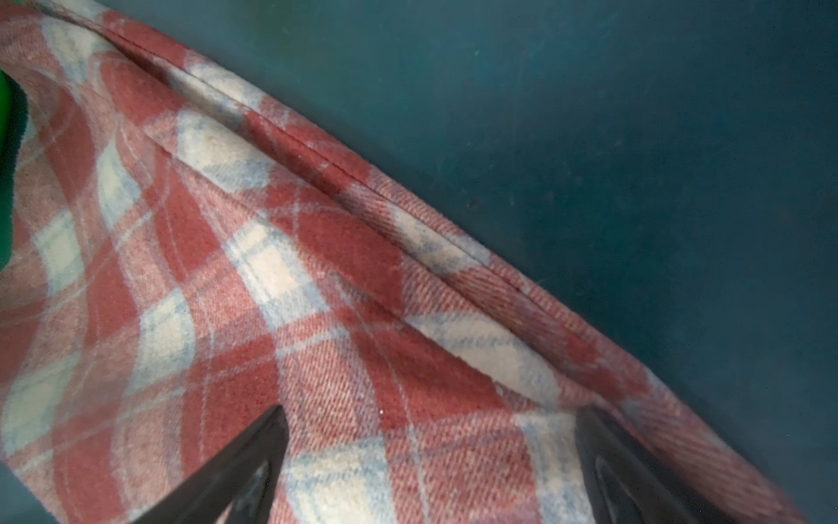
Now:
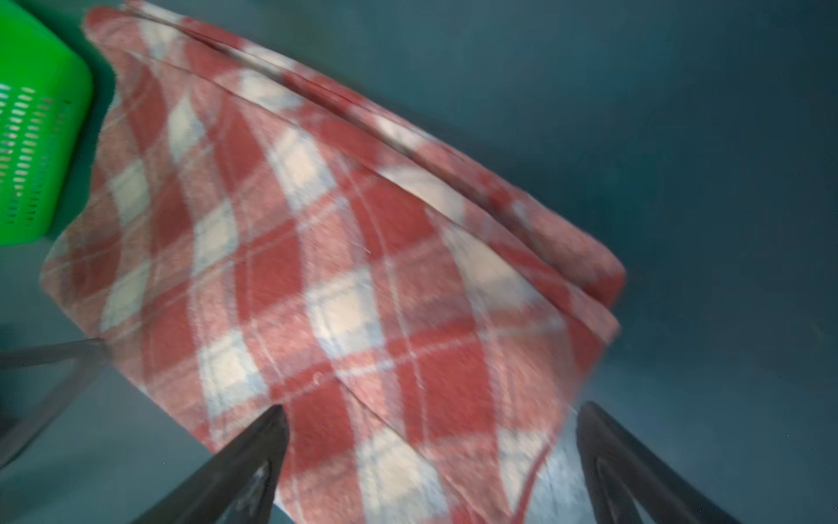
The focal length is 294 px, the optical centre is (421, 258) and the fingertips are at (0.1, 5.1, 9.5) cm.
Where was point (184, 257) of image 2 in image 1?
[124, 360]
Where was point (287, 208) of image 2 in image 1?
[261, 321]
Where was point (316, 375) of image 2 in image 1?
out of view
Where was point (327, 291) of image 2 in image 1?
[319, 470]
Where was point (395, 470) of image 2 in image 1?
out of view
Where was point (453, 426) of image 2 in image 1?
out of view
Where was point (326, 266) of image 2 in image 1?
[317, 425]
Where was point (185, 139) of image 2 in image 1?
[117, 200]
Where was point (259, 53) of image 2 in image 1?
[210, 78]
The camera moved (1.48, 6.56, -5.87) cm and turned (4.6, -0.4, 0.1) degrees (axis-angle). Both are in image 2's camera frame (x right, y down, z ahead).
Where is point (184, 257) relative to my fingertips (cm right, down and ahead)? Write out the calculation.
In image 1: (124, 360)
Lens distortion: small
Corrected for the turn = (124, 360) rotated by (-4.6, 0.4, -0.1) degrees = (119, 387)
Shift in y = 387 − 257 = 130 px
Pixels from centre = 387 − 258 = 129 px
Depth = (focal length × move down − pixels from centre × move ahead) ÷ shift = (294 × 6.56 − 129 × (-5.87)) ÷ 130 = (1928.64 − (-757.23)) ÷ 130 = 2685.87 ÷ 130 = 20.7 cm
Right of the camera = (x − centre x) × depth ÷ focal length = (184 − 421) × 20.7 ÷ 294 = -16.7 cm
Down from the camera = (y − centre y) × depth ÷ focal length = (257 − 258) × 20.7 ÷ 294 = -0.1 cm
Offset = (right, down, depth) − fingertips = (-16.7, -0.1, 20.7) − (0.1, 5.1, 9.5) = (-16.8, -5.2, 11.2) cm
Between the fingers? no
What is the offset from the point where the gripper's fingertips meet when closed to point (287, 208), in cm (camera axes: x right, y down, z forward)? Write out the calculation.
In image 1: (261, 321)
Lens distortion: small
Corrected for the turn = (261, 321) rotated by (-4.6, 0.4, -0.1) degrees = (260, 346)
Shift in y = 346 − 208 = 138 px
Pixels from centre = 346 − 258 = 88 px
Depth = (focal length × move down − pixels from centre × move ahead) ÷ shift = (294 × 6.56 − 88 × (-5.87)) ÷ 138 = (1928.64 − (-516.56)) ÷ 138 = 2445.2 ÷ 138 = 17.7 cm
Right of the camera ≈ -8.1 cm
Down from the camera ≈ -2.8 cm
Offset = (right, down, depth) − fingertips = (-8.1, -2.8, 17.7) − (0.1, 5.1, 9.5) = (-8.2, -7.9, 8.2) cm
Between the fingers? no
